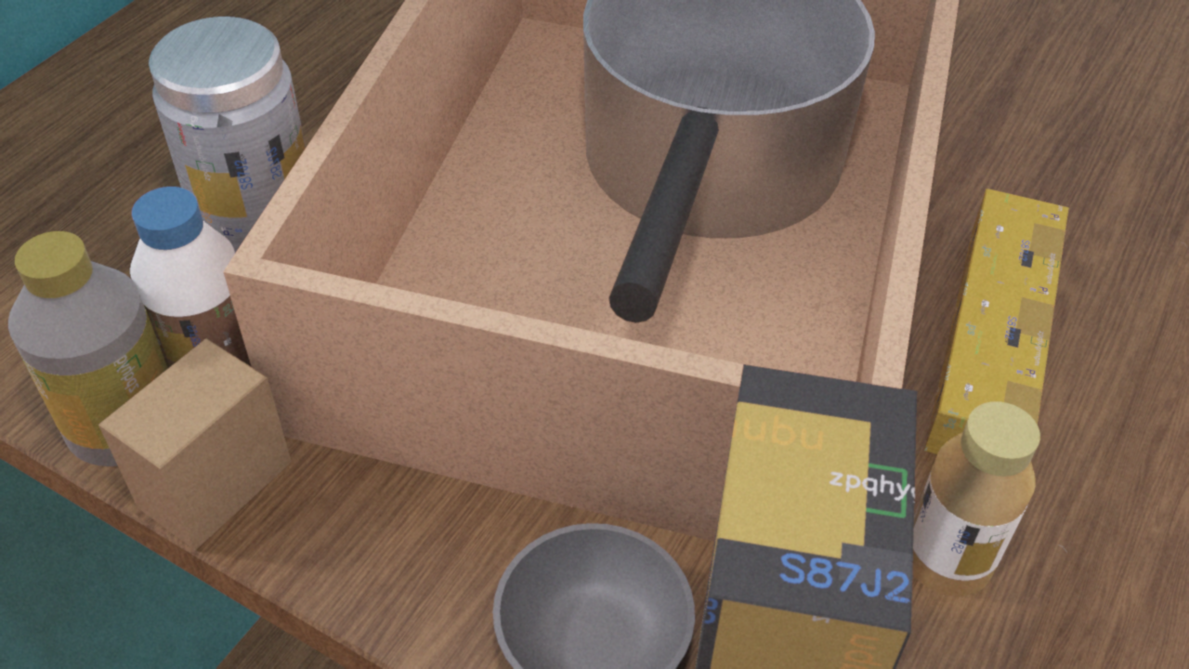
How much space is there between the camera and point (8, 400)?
2.148 ft

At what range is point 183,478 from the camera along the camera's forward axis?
1.842ft

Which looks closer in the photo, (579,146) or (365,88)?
(365,88)

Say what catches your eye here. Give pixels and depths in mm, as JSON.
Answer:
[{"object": "box", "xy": [813, 527], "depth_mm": 419}]

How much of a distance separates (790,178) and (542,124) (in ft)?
0.596

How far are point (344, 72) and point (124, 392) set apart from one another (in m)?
0.331

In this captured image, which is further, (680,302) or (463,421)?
(680,302)

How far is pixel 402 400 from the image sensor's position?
1.931 ft

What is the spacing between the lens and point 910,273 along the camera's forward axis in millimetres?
558

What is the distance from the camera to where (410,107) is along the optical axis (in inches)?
27.71

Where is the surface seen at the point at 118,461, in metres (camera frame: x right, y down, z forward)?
(-0.223, 0.059, 0.578)

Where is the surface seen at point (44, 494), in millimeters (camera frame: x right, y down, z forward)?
(-466, 136, 1047)

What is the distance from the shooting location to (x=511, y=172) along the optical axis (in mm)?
776

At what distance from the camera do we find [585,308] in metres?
0.700

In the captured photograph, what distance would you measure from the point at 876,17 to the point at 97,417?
535 mm

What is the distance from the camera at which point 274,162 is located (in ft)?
2.070

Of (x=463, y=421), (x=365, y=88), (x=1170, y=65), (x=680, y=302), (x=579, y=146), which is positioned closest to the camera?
(x=463, y=421)

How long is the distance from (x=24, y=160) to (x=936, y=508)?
1.944 ft
